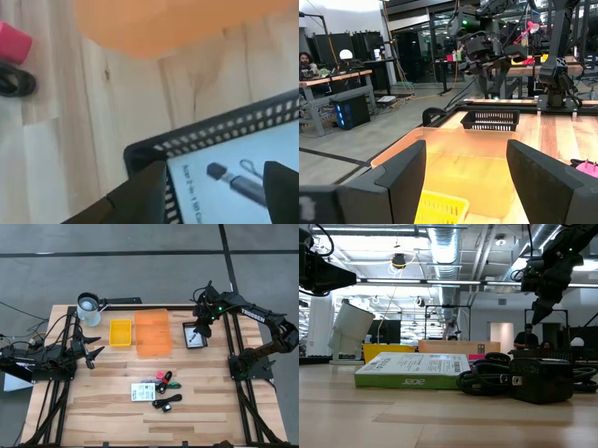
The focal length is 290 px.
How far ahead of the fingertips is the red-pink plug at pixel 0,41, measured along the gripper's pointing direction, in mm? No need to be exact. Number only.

187

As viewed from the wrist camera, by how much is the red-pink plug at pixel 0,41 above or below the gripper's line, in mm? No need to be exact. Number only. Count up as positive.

33

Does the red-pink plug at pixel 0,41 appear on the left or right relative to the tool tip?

left

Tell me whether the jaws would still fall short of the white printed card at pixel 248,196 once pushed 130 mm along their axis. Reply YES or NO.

NO.

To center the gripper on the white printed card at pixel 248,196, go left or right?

right

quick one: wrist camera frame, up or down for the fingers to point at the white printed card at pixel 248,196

down

